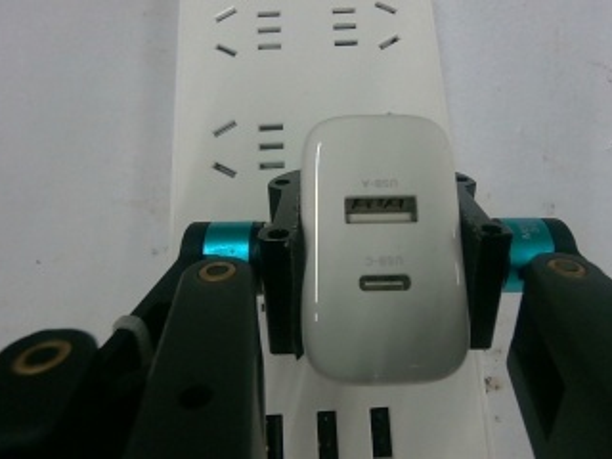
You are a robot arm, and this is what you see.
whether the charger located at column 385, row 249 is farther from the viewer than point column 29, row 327 no
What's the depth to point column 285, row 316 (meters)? Point column 285, row 316 sits about 0.086 m away.
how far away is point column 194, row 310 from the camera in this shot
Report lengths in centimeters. Maybe 6.7 cm.
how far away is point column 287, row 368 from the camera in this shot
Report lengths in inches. Roughly 4.4 in.
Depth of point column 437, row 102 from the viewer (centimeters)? It's 12.9 cm away.
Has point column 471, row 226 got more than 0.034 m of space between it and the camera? yes
